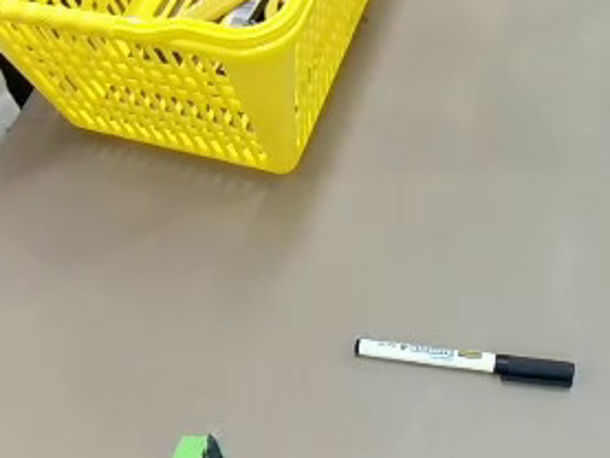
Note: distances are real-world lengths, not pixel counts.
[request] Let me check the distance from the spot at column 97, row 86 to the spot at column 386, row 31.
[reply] Close to 243 millimeters.
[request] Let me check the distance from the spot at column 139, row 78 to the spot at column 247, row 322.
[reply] Close to 171 millimeters.
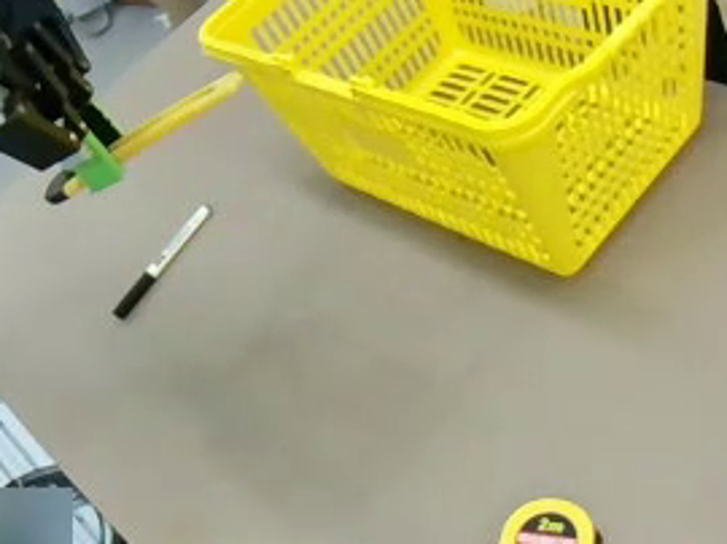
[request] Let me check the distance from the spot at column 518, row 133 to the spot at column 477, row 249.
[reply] Close to 224 millimeters.
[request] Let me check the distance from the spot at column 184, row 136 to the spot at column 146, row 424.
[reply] Close to 373 millimeters.
